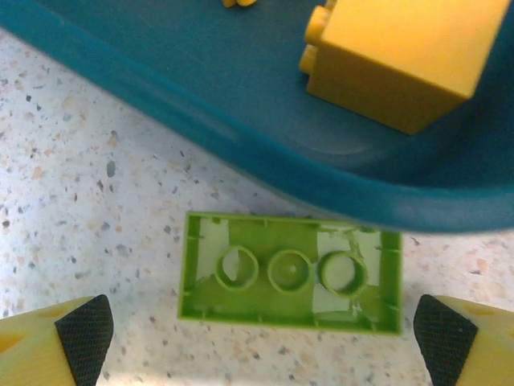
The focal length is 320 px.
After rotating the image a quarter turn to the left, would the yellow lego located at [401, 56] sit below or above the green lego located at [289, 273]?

above

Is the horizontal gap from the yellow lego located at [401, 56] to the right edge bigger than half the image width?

no

